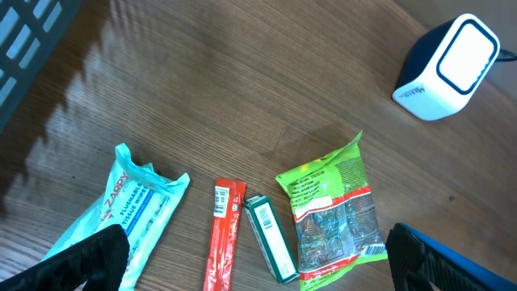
- remaining stroke from the gripper tips to the green snack packet at 325,186: 18 centimetres
- fingers to the green box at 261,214 forward along the tool axis: 15 centimetres
- jaw tip to the bag at 137,203 distance: 18 centimetres
